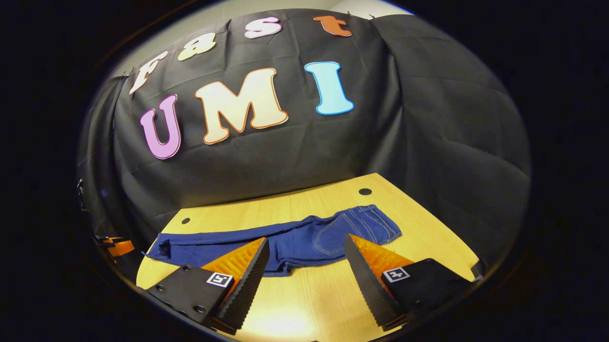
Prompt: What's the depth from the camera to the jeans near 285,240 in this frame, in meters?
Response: It's about 0.411 m away.

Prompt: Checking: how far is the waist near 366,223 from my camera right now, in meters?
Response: That's 0.383 m.

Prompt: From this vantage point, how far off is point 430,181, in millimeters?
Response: Somewhere near 642 mm.

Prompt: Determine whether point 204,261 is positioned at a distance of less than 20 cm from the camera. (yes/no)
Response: No.

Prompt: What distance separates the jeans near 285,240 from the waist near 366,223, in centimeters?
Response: approx 23.9 cm

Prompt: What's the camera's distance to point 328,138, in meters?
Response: Its depth is about 0.623 m.

